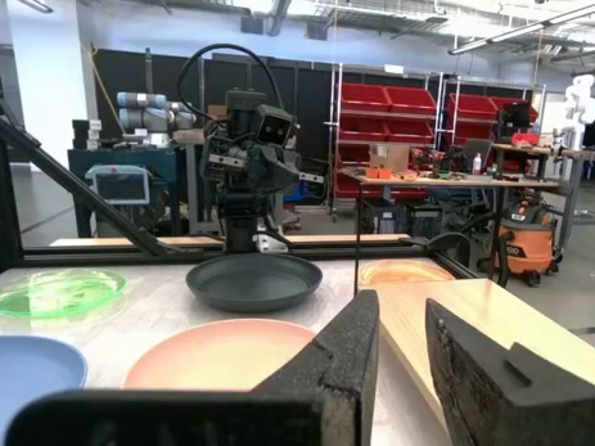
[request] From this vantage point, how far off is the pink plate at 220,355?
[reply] 433 millimeters
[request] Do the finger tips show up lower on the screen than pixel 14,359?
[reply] No
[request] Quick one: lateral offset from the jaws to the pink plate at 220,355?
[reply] Left: 151 millimeters
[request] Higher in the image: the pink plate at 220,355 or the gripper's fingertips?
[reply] The gripper's fingertips
